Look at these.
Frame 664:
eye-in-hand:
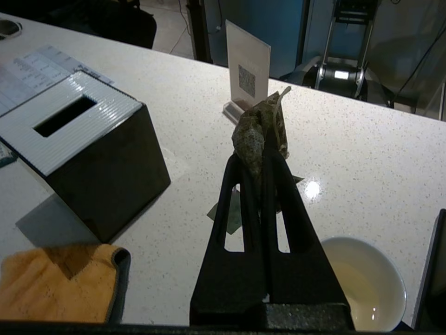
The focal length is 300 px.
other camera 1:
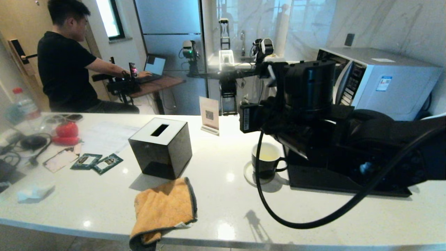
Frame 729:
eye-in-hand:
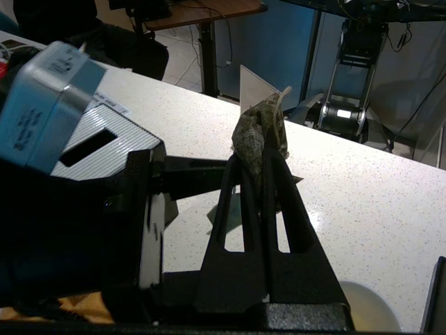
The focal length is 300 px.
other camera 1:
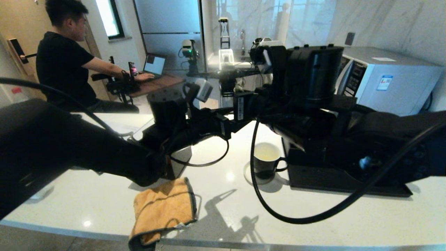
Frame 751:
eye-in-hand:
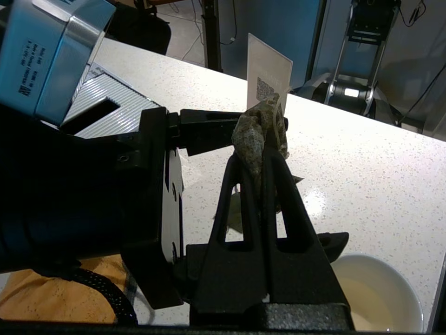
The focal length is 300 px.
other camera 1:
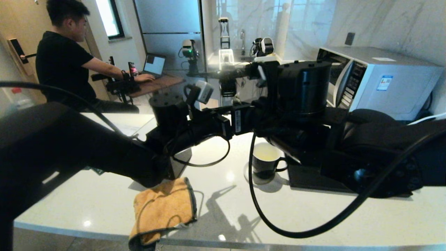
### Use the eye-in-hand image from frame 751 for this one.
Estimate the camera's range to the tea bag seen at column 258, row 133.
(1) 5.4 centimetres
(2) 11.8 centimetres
2

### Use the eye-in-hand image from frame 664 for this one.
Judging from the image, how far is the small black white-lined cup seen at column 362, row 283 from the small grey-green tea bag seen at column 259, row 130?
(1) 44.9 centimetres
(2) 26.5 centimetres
2

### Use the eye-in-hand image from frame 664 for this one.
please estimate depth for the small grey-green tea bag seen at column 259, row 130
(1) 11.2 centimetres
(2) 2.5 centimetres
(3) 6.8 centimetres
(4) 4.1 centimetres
1

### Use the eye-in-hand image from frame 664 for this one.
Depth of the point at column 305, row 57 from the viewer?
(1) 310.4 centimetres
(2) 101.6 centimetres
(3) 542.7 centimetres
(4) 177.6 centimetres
4

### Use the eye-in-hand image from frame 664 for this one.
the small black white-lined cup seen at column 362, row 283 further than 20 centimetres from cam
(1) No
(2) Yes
2

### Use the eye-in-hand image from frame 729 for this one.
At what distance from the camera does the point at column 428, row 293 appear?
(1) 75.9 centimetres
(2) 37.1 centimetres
2

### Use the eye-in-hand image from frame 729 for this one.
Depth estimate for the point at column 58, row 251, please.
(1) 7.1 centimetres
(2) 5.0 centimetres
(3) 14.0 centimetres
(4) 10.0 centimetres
3

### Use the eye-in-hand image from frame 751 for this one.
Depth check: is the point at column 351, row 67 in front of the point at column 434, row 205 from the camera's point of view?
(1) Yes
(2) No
2

